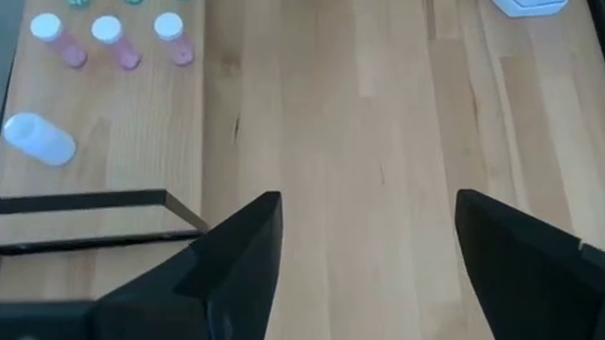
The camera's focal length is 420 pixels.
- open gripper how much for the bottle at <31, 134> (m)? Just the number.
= 0.033
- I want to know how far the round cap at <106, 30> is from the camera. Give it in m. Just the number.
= 0.388
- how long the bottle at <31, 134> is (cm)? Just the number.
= 6.5
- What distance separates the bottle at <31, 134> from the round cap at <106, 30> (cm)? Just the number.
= 11.4
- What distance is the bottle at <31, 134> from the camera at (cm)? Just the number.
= 35.3
